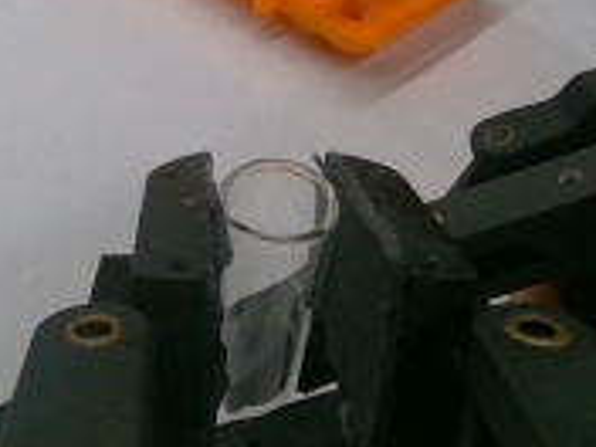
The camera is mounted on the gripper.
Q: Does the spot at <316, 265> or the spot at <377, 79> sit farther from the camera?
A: spot at <377, 79>
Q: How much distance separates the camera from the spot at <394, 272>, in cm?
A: 8.1
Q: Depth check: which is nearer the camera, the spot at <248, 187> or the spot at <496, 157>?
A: spot at <248, 187>
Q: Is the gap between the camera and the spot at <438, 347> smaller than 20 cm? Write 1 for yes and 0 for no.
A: 1
